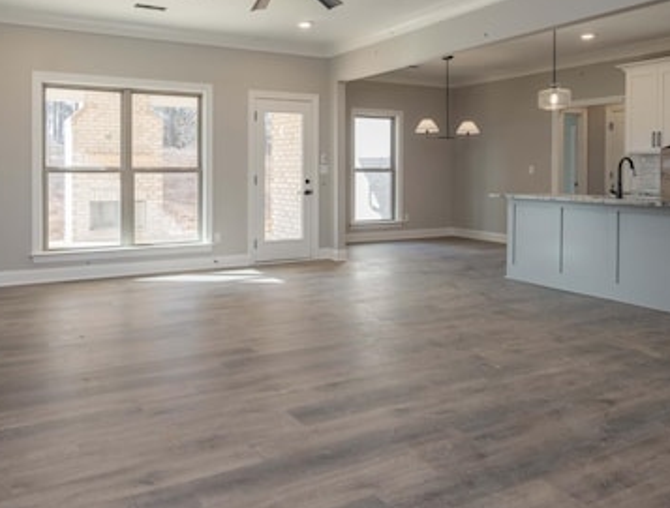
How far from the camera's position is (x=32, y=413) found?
10.2 feet

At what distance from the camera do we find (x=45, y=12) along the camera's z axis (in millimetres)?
5951

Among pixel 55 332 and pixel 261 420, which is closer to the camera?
pixel 261 420

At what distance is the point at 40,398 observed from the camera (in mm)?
3306

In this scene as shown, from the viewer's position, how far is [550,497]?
7.77 ft

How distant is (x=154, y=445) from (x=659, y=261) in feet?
14.3

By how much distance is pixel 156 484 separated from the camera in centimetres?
246

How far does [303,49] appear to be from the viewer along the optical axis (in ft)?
24.7

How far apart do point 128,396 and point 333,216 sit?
511 cm

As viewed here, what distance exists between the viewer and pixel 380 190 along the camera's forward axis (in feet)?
33.7

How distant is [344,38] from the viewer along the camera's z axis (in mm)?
7243

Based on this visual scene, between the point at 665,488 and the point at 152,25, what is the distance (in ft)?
20.3

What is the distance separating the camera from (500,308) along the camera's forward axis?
17.6ft

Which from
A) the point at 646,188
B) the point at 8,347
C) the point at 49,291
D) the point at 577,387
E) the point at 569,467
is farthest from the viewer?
the point at 646,188

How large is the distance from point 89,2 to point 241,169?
8.38 ft

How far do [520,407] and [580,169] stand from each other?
7254 mm

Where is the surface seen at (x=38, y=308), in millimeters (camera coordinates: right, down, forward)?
(-2507, 437, 5275)

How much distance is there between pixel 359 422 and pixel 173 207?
15.7ft

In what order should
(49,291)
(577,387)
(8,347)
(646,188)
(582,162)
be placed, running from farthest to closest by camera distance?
(582,162) → (646,188) → (49,291) → (8,347) → (577,387)

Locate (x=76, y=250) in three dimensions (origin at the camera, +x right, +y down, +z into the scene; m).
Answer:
(-2.77, -0.06, 6.60)

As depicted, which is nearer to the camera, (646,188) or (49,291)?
(49,291)

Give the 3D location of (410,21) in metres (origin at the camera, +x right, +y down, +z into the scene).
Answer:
(0.80, -2.49, 6.27)

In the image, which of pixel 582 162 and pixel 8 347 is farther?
pixel 582 162
